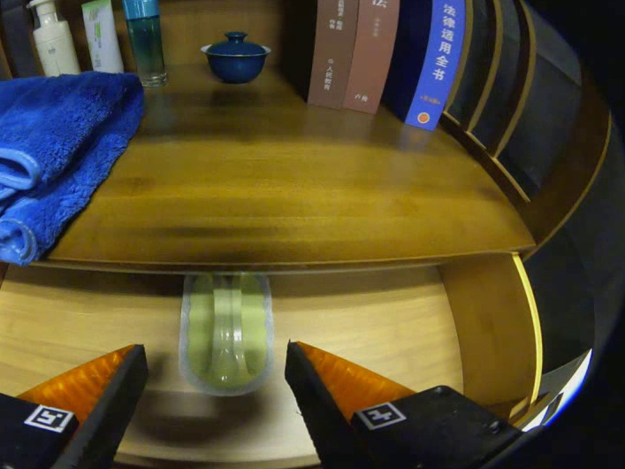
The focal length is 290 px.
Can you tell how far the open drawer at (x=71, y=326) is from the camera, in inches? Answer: 6.8in
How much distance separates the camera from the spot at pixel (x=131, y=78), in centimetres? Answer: 15.7cm
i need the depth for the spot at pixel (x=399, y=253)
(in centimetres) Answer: 15.9cm
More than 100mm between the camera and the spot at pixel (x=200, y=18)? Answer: yes
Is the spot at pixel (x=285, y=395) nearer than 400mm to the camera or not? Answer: yes
